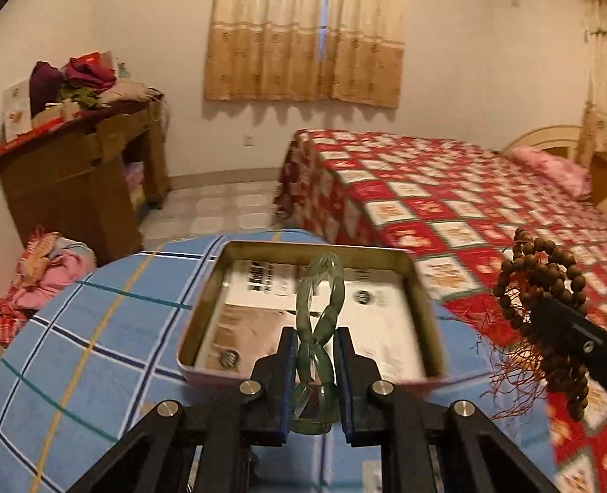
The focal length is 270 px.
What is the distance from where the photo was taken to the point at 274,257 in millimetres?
288

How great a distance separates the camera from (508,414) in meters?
0.142

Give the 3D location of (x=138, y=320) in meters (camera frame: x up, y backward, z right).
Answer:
(-0.073, -0.235, -0.172)

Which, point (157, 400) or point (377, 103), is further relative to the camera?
point (377, 103)

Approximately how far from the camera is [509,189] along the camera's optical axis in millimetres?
767

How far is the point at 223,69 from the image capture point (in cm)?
153.8

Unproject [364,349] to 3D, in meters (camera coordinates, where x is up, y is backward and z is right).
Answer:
(-0.091, -0.225, 0.054)

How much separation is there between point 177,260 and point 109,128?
3.018 ft

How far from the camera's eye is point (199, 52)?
1.458 m

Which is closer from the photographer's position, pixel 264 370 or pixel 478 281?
pixel 264 370

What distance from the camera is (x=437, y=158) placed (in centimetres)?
95.1

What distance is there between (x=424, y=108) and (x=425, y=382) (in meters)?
2.475

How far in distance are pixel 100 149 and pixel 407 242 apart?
41.43 inches

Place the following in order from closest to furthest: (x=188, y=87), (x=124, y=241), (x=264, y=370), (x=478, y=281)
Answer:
(x=264, y=370) → (x=478, y=281) → (x=124, y=241) → (x=188, y=87)

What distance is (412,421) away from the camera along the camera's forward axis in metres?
0.057

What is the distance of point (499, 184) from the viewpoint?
0.786 metres

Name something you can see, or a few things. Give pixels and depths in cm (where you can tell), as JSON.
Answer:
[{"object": "blue plaid cloth", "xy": [89, 337], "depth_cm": 20.5}, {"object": "beads", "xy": [538, 288], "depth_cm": 8.9}, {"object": "wooden cabinet", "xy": [81, 173]}, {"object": "open metal tin", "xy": [205, 359], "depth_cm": 20.8}, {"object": "red patterned quilt", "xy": [465, 200], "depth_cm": 56.3}, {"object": "green jade bracelet", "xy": [320, 297]}]

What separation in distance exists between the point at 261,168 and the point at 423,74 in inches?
63.47
